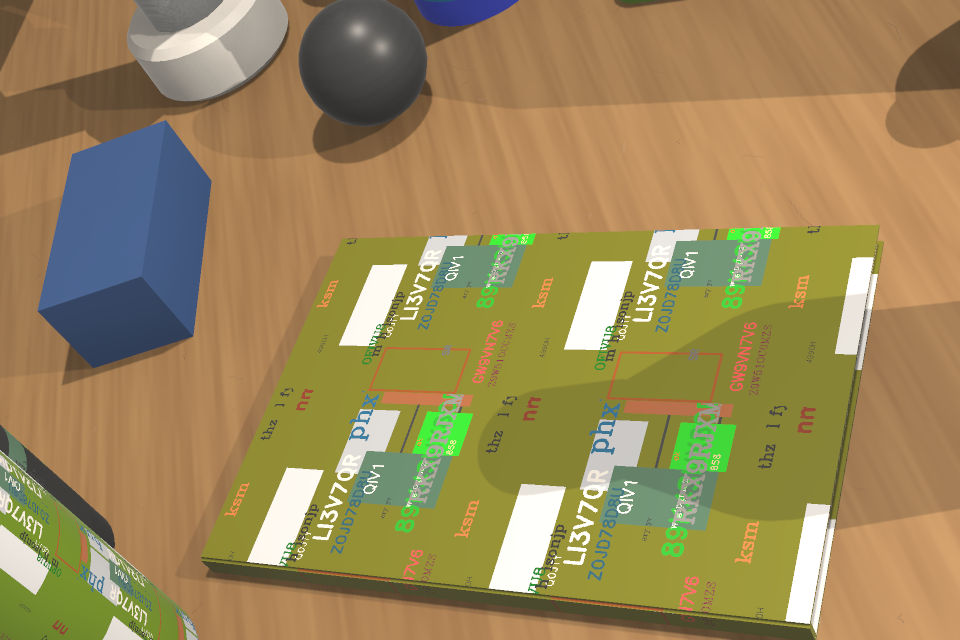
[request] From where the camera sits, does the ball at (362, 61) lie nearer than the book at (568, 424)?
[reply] Nope
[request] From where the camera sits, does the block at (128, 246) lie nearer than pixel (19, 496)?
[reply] Nope
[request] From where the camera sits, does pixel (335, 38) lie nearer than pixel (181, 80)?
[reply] Yep
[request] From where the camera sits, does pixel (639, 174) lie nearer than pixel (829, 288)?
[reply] Nope
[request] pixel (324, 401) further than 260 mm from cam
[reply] Yep
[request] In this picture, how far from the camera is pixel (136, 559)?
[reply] The depth is 513 mm.
